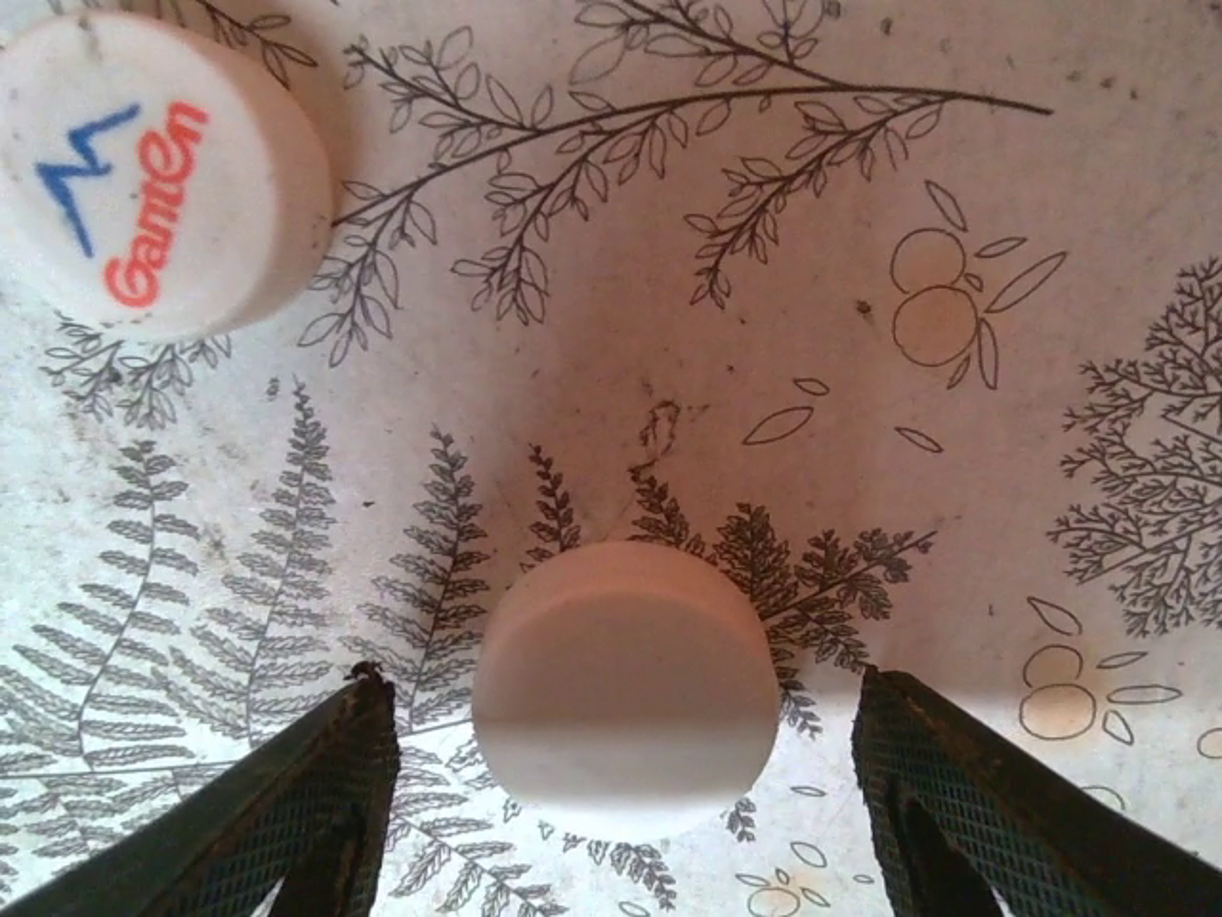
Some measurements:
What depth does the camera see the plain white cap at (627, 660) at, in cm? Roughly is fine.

The depth is 9 cm.

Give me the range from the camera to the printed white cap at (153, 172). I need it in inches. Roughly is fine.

Its depth is about 3 in.

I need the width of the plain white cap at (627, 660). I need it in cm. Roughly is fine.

It's about 4 cm across.

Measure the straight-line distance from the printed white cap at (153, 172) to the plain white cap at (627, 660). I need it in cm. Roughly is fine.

I'd say 7 cm.

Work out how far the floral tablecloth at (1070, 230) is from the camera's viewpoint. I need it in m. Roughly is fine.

Maybe 0.09 m.

